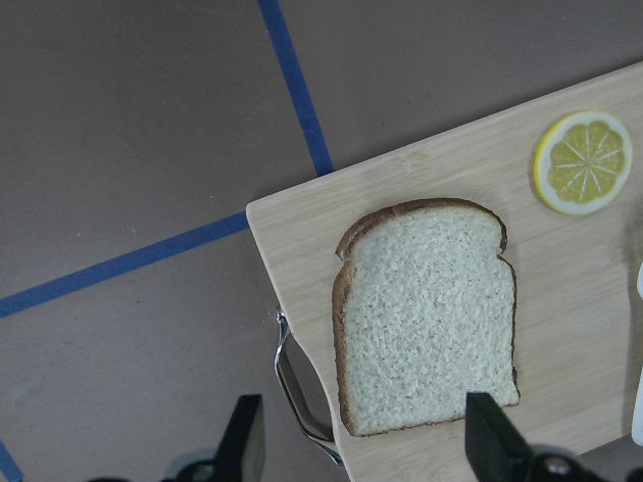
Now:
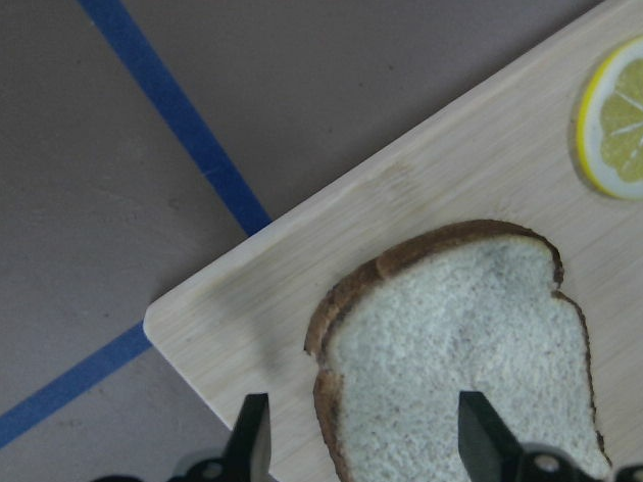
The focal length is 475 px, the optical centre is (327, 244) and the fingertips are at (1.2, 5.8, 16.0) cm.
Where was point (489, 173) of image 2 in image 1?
[474, 171]
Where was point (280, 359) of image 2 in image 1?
[319, 255]
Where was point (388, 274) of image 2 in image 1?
[398, 213]
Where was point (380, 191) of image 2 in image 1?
[404, 165]
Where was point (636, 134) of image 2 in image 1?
[573, 170]
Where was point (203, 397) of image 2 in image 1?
[266, 266]
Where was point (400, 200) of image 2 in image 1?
[415, 174]
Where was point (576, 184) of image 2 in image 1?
[529, 194]
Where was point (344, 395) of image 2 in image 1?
[354, 283]
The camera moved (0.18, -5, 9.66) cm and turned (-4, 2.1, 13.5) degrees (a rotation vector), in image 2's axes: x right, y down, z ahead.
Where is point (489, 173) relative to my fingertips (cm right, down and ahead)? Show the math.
In image 1: (474, 171)
Lens distortion: small
Without the rotation = (474, 171) rotated by (4, -2.1, -13.5) degrees = (432, 107)
Parallax in y = 107 - 173 = -66 px
Pixels from centre = 107 - 244 = -137 px
Depth = (focal length · move down - pixels from centre · move ahead) / parallax = (475 · (-5) - (-137) · 9.66) / (-66) = (-2375 - (-1323.42)) / (-66) = -1051.58 / (-66) = 15.9 cm
Right of the camera = (x - centre x) · depth / focal length = (489 - 327) · 15.9 / 475 = 5.4 cm
Down from the camera = (y - centre y) · depth / focal length = (173 - 244) · 15.9 / 475 = -2.4 cm
Offset = (right, down, depth) - fingertips = (5.4, -2.4, 15.9) - (1.2, 5.8, 16.0) = (4.2, -8.2, -0.1) cm
Between the fingers? no
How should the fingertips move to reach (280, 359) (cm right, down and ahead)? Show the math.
In image 1: (319, 255)
Lens distortion: small
Without the rotation = (319, 255) rotated by (4, -2.1, -13.5) degrees = (301, 226)
Parallax in y = 226 - 359 = -133 px
Pixels from centre = 226 - 244 = -18 px
Depth = (focal length · move down - pixels from centre · move ahead) / parallax = (475 · (-5) - (-18) · 9.66) / (-133) = (-2375 - (-173.88)) / (-133) = -2201.12 / (-133) = 16.5 cm
Right of the camera = (x - centre x) · depth / focal length = (280 - 327) · 16.5 / 475 = -1.6 cm
Down from the camera = (y - centre y) · depth / focal length = (359 - 244) · 16.5 / 475 = 4.0 cm
Offset = (right, down, depth) - fingertips = (-1.6, 4.0, 16.5) - (1.2, 5.8, 16.0) = (-2.8, -1.8, 0.5) cm
Between the fingers? maybe
